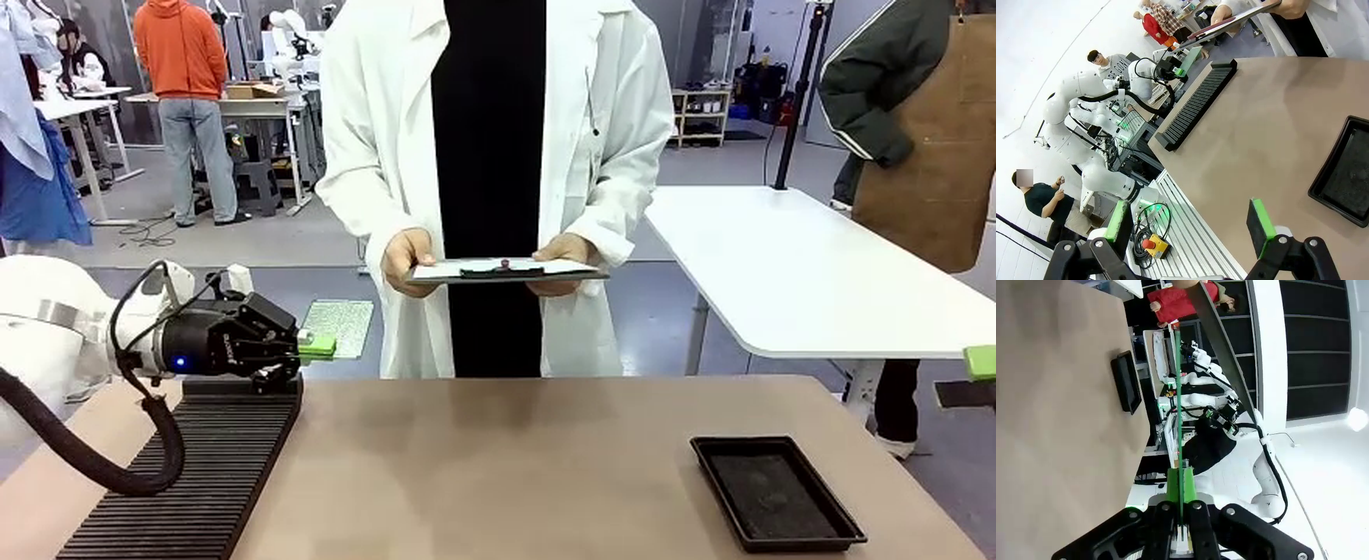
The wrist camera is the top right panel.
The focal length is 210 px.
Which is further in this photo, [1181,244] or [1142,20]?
[1142,20]

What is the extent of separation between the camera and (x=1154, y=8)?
3.384 m

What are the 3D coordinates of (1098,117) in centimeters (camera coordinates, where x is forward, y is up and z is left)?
(187.3, 24.7, 80.8)

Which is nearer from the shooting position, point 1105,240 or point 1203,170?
point 1105,240

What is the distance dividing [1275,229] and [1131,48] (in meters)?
5.263

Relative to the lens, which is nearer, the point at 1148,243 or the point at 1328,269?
the point at 1328,269

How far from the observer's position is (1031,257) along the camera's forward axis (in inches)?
74.33

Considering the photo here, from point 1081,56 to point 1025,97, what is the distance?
170.8cm

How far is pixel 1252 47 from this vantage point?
2846mm

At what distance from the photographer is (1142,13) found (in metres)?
4.416

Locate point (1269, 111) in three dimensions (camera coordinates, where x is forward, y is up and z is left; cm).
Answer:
(56.9, 9.2, -25.0)

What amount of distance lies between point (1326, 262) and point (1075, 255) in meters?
0.120

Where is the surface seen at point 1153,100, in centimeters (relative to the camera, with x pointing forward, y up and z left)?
(211.5, 44.1, 31.2)

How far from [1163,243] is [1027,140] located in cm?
484.4

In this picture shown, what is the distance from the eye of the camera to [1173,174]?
2.533 ft

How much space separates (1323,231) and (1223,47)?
4000 mm

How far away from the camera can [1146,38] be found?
4668 mm

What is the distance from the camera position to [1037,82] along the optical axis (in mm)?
3961

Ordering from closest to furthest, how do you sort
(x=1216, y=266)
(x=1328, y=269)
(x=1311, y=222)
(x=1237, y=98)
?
(x=1328, y=269) < (x=1311, y=222) < (x=1216, y=266) < (x=1237, y=98)

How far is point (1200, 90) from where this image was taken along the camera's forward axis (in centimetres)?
96.8

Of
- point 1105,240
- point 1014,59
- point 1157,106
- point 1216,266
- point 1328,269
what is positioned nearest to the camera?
point 1328,269

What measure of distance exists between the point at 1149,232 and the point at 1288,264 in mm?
926

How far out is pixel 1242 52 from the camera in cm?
296.4
